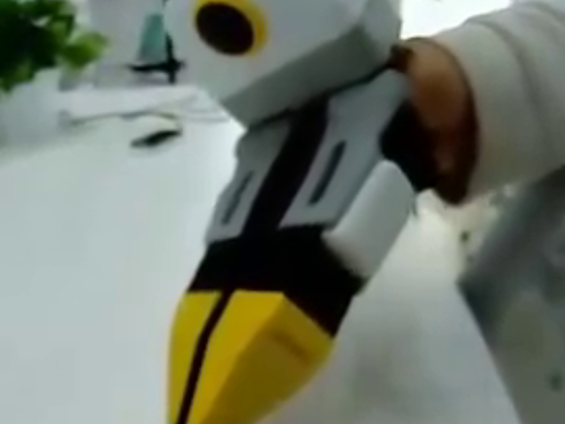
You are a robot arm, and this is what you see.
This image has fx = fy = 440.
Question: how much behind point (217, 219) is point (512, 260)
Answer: 11.3 centimetres

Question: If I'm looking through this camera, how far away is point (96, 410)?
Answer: 15.5 centimetres

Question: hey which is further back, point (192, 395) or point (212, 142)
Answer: point (212, 142)

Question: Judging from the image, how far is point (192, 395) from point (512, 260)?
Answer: 25.3 centimetres

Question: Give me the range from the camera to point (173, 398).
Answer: 11.7 centimetres

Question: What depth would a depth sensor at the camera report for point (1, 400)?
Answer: 14.8 centimetres

